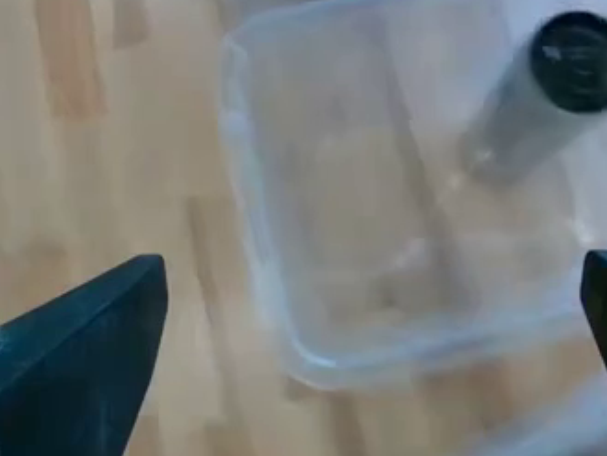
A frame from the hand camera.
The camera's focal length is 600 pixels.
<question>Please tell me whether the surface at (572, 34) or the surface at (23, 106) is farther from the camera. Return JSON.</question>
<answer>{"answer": "surface at (23, 106)"}</answer>
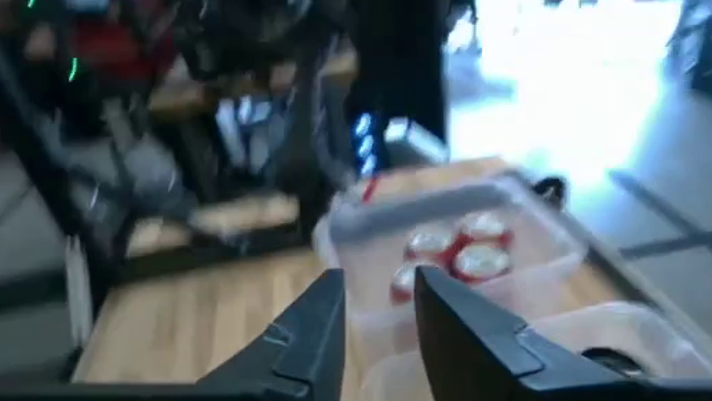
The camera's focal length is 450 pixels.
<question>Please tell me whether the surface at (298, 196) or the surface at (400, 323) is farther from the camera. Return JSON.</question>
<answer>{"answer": "surface at (298, 196)"}</answer>
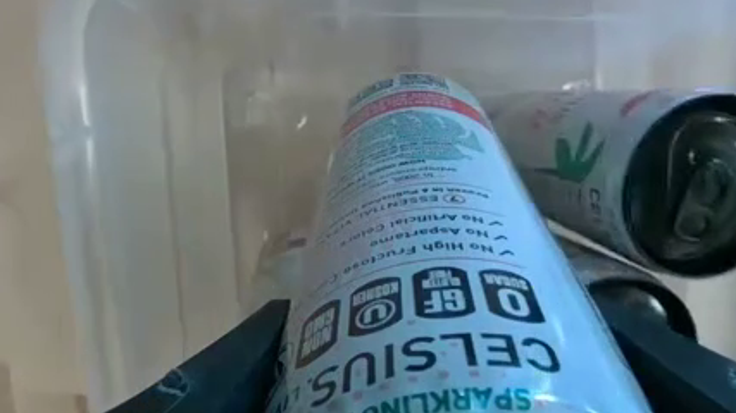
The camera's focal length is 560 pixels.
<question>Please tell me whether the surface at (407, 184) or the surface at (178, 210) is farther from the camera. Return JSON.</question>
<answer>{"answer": "surface at (178, 210)"}</answer>
